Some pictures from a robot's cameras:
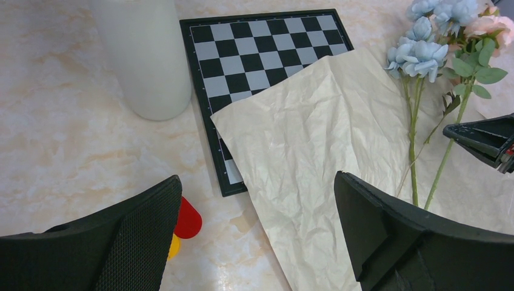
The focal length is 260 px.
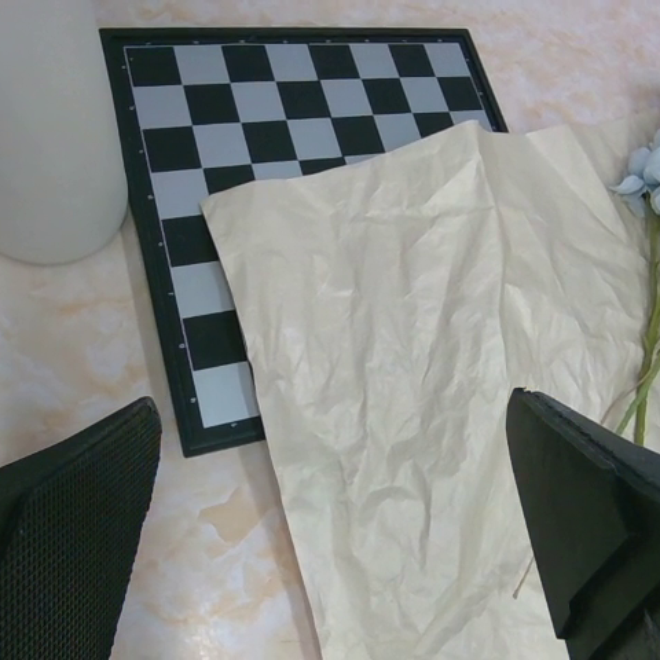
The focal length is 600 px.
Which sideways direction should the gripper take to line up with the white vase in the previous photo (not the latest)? Left
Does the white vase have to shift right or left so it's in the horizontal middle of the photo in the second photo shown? Right
